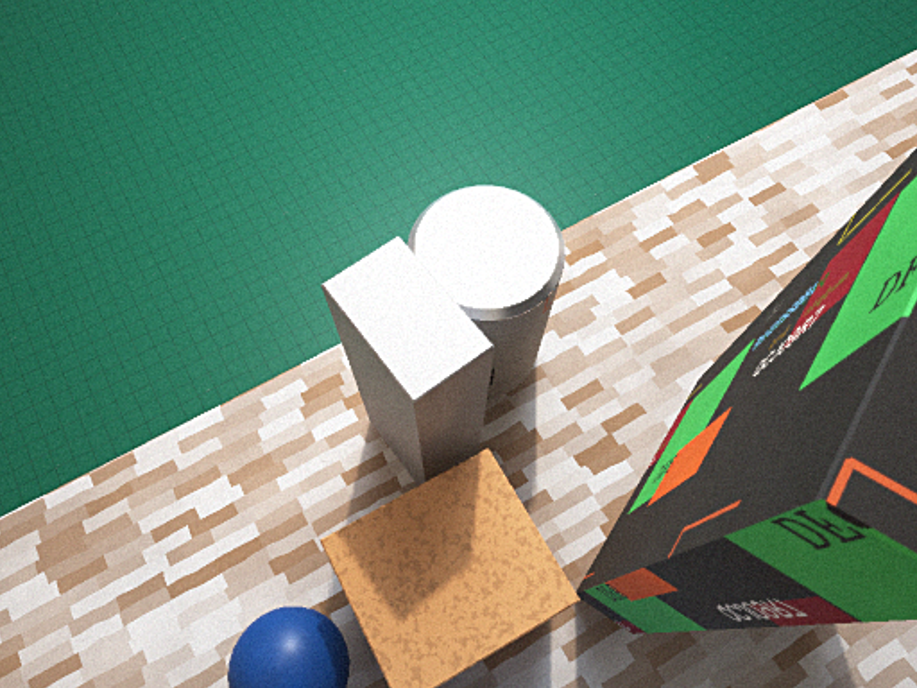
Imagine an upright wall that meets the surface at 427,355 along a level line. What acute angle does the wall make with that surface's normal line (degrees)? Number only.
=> 0
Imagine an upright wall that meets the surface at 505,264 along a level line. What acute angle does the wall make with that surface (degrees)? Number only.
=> 90
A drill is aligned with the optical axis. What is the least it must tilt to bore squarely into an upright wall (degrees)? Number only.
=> 65
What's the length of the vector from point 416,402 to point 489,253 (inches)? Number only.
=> 4
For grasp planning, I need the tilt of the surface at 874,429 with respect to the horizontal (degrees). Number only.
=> 0
